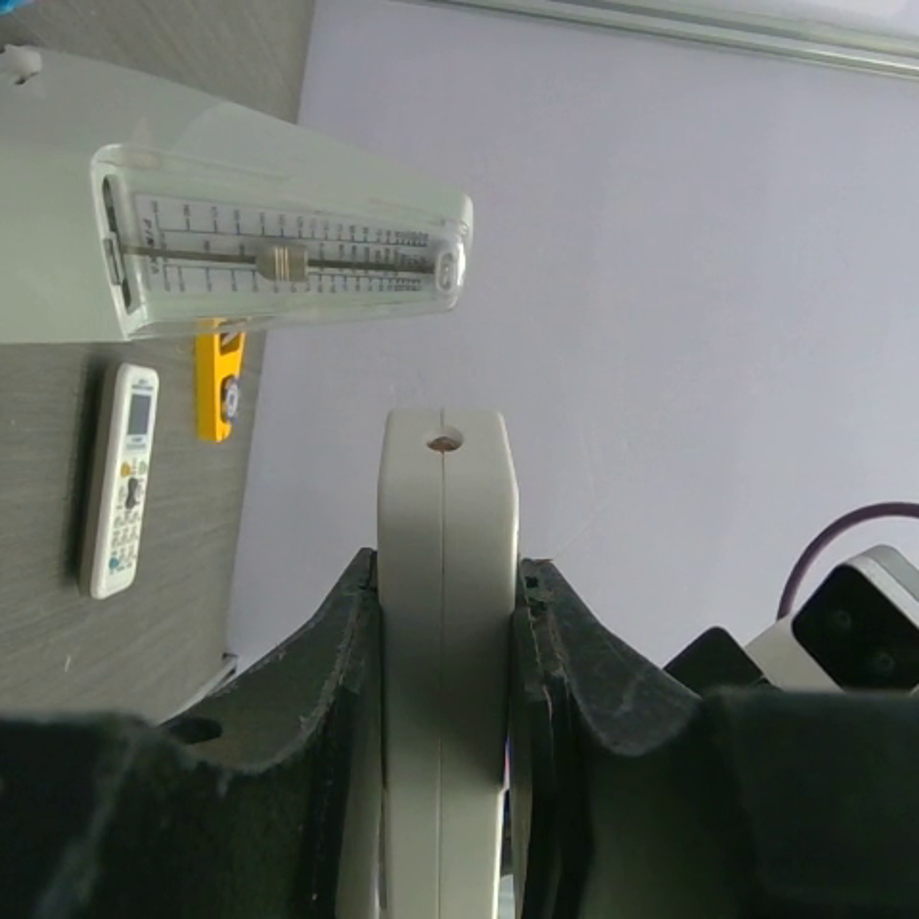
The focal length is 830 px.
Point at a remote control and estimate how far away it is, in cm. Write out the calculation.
Position in the image: (117, 498)
Edges: (103, 597), (136, 366)
Size in pixels = sqrt((136 - 103)^2 + (597 - 366)^2) = 233 px
Actual size: about 13.0 cm
Distance from the camera = focal length * actual size / size in pixels = 830 * 13.0 / 233 = 46.3 cm
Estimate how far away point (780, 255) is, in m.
0.87
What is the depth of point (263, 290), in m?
0.33
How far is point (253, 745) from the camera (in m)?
0.07
